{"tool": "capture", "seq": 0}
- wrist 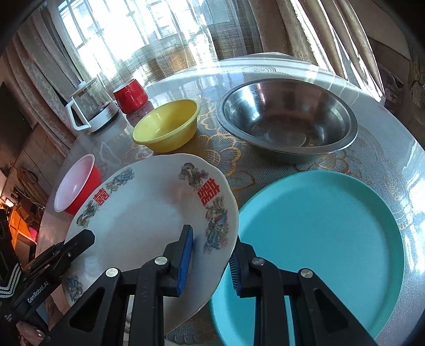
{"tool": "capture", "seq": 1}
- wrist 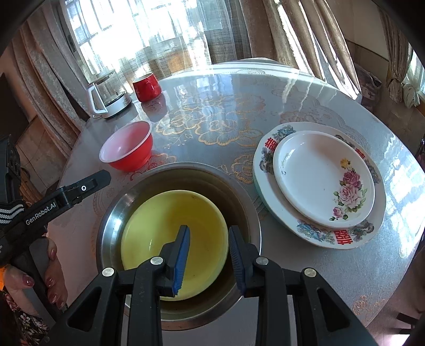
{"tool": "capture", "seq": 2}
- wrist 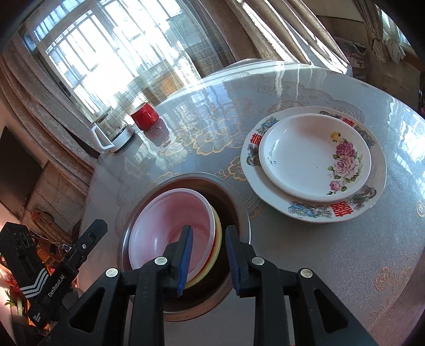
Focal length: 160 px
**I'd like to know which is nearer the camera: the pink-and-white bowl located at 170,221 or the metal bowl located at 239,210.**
the metal bowl

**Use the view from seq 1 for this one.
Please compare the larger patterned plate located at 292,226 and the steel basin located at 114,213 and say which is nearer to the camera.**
the larger patterned plate

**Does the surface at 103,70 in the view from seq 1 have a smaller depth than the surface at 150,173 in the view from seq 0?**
no

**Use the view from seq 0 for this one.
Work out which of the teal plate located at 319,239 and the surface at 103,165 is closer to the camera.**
the teal plate located at 319,239

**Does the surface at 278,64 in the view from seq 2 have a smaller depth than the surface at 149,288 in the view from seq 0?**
no

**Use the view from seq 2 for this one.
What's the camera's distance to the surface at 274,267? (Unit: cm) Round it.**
around 7 centimetres

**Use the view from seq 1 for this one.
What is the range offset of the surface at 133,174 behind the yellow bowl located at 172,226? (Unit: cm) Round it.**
around 10 centimetres

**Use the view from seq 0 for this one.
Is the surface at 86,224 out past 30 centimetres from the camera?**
no

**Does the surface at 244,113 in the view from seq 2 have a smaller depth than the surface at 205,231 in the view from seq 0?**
no

